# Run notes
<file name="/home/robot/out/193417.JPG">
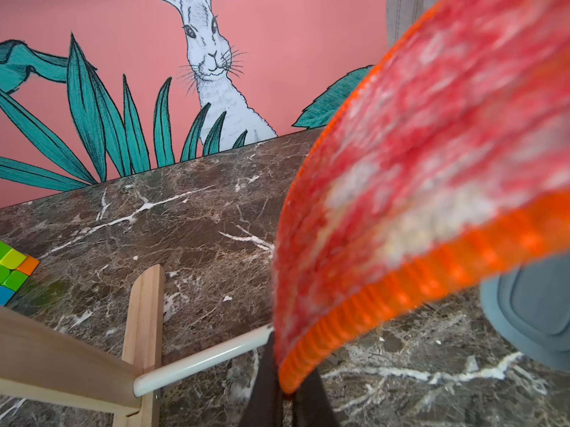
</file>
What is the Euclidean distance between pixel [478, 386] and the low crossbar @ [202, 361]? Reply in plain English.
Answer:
As the crow flies, pixel [478, 386] to the low crossbar @ [202, 361] is 21.4cm.
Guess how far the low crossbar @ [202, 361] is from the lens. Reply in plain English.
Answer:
The picture puts the low crossbar @ [202, 361] at a depth of 19.9cm.
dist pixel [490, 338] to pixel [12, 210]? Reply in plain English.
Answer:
The actual distance between pixel [490, 338] and pixel [12, 210] is close to 64.2cm.
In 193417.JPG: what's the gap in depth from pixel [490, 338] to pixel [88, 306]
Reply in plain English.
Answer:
The difference in camera distance, pixel [88, 306] minus pixel [490, 338], is 6.4cm.
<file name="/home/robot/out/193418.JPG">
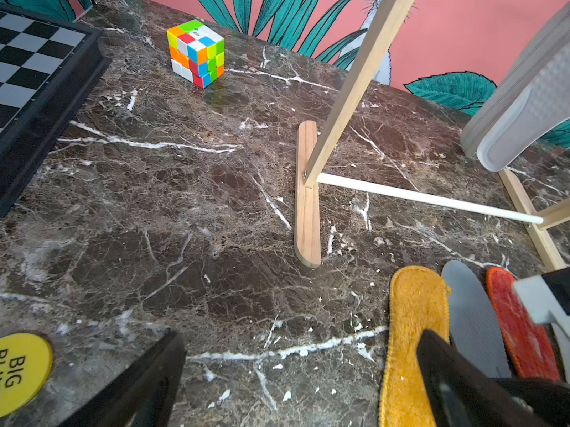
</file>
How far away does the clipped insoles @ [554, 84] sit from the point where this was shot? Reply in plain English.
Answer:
The clipped insoles @ [554, 84] lie at roughly 28.0cm from the camera.
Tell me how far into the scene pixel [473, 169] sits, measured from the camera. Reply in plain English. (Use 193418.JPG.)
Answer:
Pixel [473, 169] appears at a camera distance of 44.7cm.
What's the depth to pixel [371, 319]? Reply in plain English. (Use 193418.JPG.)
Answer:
Pixel [371, 319] sits 26.8cm from the camera.
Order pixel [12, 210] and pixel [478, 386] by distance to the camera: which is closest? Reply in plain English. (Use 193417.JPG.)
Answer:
Comparing pixel [12, 210] with pixel [478, 386], the nearer to the camera is pixel [478, 386].
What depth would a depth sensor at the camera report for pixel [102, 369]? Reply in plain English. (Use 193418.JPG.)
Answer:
Seen from the camera, pixel [102, 369] lies at a depth of 20.2cm.
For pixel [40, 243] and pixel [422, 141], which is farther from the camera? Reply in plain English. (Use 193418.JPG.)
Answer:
Between pixel [40, 243] and pixel [422, 141], the greater distance from the camera belongs to pixel [422, 141].
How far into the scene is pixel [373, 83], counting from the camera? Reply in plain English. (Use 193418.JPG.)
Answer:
The picture puts pixel [373, 83] at a depth of 50.2cm.
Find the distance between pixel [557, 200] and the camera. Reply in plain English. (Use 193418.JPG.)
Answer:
The camera sees pixel [557, 200] at a depth of 47.0cm.
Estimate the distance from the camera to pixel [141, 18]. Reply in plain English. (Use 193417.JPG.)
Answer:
The range from the camera to pixel [141, 18] is 30.8cm.
